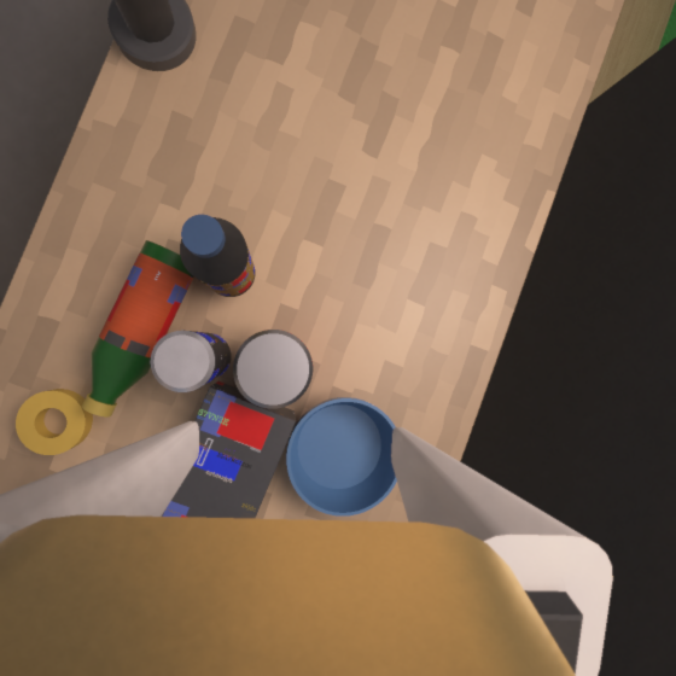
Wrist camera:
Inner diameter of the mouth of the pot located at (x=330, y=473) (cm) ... 11.9
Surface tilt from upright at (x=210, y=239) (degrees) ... 90
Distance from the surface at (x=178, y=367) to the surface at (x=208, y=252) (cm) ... 10.6
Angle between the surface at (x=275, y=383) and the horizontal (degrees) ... 0
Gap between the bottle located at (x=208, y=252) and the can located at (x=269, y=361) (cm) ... 5.1
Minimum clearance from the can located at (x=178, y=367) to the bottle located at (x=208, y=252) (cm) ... 4.5
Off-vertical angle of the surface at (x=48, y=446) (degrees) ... 90
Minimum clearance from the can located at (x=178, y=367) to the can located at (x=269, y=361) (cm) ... 1.3
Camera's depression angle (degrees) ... 82
